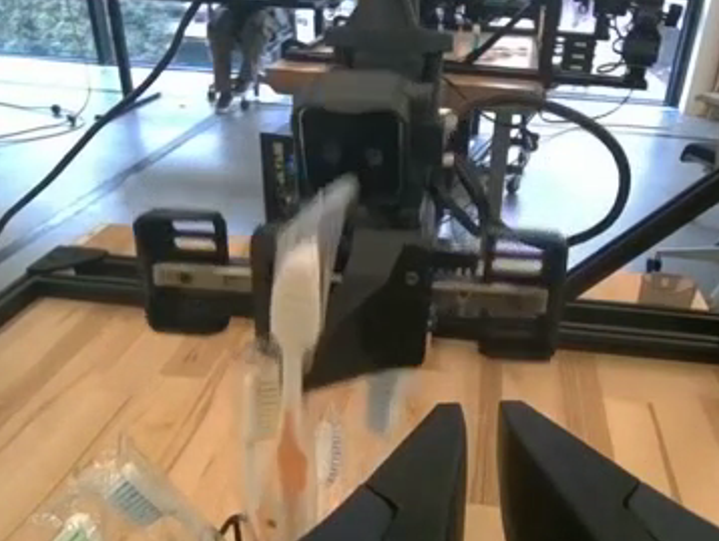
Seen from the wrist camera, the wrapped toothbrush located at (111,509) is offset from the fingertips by five inches left.
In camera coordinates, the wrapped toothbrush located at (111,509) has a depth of nine inches.
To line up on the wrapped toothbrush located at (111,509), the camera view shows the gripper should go down.
